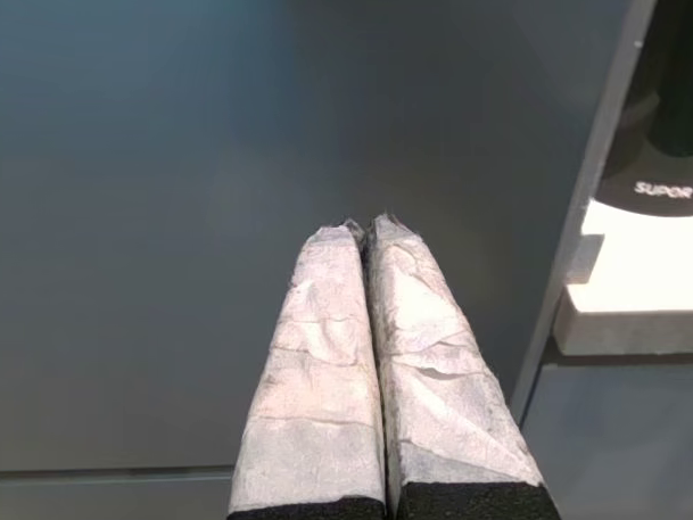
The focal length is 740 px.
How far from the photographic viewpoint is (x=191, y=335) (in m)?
0.329

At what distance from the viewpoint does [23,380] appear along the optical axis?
345 mm

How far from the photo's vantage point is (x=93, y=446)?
1.263 ft

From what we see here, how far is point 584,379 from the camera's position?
50.8cm

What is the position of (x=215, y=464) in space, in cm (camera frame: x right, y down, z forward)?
(-7.3, 11.4, 40.2)

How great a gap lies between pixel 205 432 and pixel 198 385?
0.040 m

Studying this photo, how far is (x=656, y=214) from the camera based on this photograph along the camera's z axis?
49.5 cm

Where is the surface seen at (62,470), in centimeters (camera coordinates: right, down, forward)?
(-16.0, 11.8, 40.1)

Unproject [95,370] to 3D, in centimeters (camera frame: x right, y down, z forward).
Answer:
(-12.0, 5.3, 34.3)

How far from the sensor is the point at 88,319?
31.8 centimetres

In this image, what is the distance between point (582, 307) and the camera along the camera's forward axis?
17.25 inches

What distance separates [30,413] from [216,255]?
0.148 m

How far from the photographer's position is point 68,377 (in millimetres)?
344

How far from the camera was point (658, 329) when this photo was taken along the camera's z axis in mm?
450
